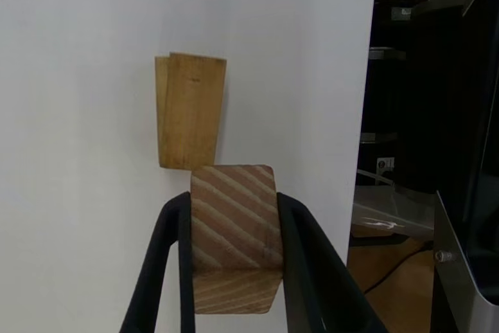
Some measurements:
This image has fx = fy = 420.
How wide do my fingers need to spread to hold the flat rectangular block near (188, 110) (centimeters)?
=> 3.6 centimeters
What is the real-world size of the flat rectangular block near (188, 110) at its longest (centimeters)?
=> 6.1 centimeters
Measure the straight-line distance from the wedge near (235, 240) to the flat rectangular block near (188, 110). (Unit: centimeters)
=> 13.4 centimeters
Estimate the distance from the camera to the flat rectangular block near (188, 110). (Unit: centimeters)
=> 22.6 centimeters
